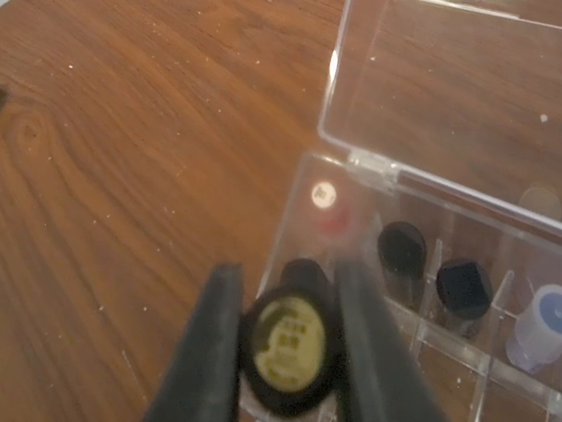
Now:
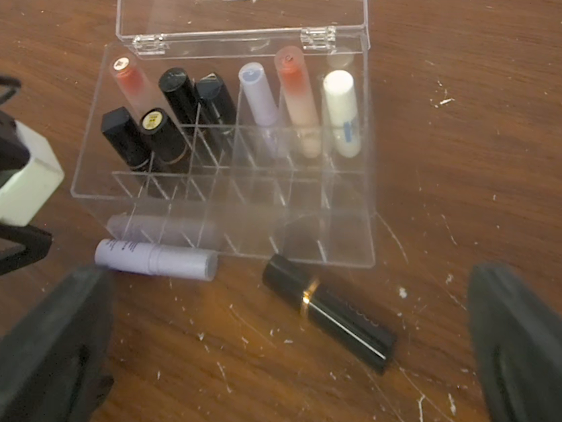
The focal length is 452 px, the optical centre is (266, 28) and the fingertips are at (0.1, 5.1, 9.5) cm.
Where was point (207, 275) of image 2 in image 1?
out of view
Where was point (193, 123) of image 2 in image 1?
[416, 313]
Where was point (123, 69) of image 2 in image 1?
[326, 207]
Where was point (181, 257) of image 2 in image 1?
out of view
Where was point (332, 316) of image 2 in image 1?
out of view
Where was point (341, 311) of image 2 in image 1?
out of view
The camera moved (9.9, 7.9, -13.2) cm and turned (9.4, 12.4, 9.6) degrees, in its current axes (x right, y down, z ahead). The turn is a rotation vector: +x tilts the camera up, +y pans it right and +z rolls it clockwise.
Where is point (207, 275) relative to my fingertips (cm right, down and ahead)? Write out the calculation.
Match in image 1: out of view, so can't triangulate
Estimated depth ≈ 28.8 cm
Right of the camera ≈ -3.8 cm
Down from the camera ≈ 14.7 cm
From the fingertips = (right, down, depth) - fingertips = (-3.8, 14.7, 28.8) - (0.1, 5.1, 9.5) = (-3.9, 9.6, 19.3) cm
If I closed now, would that point be between the fingertips? no
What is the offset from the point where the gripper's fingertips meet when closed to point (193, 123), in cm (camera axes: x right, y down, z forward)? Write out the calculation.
Match in image 1: (416, 313)
Lens distortion: small
With the camera's turn undone = (416, 313) rotated by (-9.4, -12.4, -9.6) degrees = (378, 383)
Shift in y = 383 - 123 = 260 px
Pixels from centre = 383 - 28 = 355 px
Depth = (focal length * move down - pixels from centre * move ahead) / shift = (452 * 7.9 - 355 * (-13.2)) / 260 = (3570.8 - (-4686)) / 260 = 8256.8 / 260 = 31.8 cm
Right of the camera ≈ -5.1 cm
Down from the camera ≈ 6.2 cm
From the fingertips = (right, down, depth) - fingertips = (-5.1, 6.2, 31.8) - (0.1, 5.1, 9.5) = (-5.2, 1.1, 22.3) cm
If I closed now, would that point be between the fingertips? no
